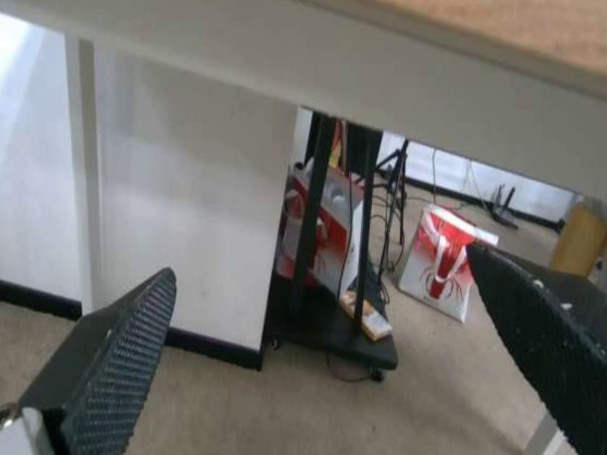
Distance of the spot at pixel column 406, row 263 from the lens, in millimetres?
~1529 millimetres.
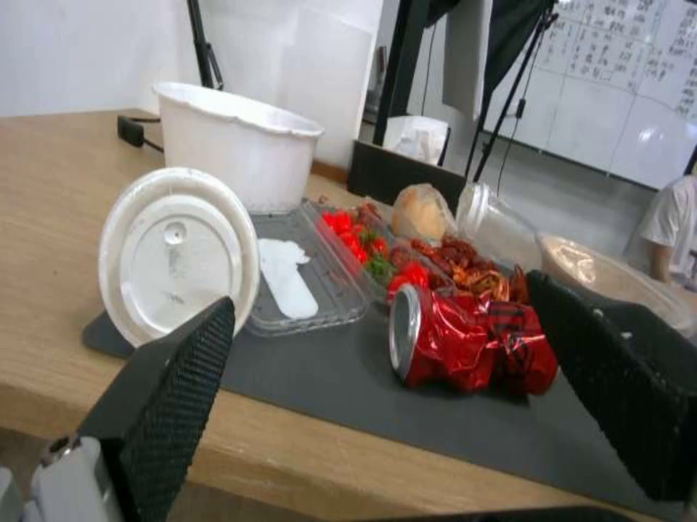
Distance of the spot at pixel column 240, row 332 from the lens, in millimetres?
~257 millimetres.
